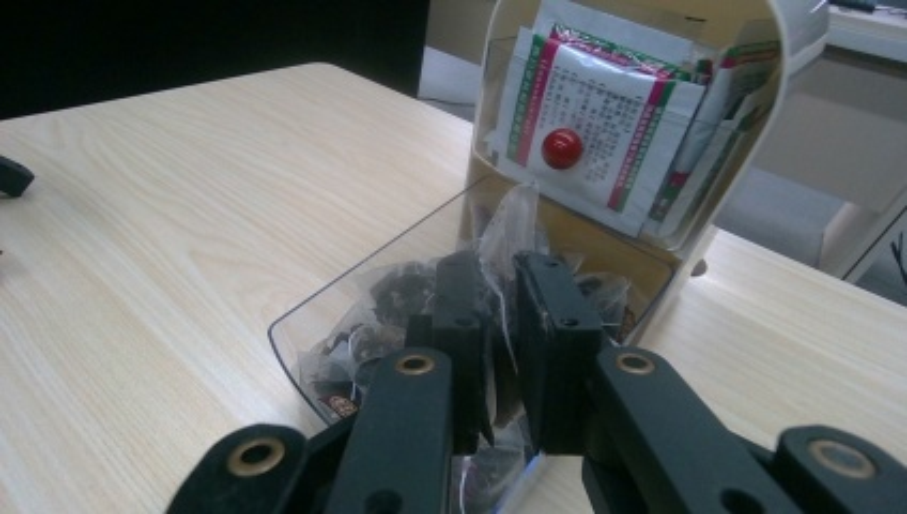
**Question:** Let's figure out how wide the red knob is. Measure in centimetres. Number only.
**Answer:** 1.7

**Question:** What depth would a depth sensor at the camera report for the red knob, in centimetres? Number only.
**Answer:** 19.6

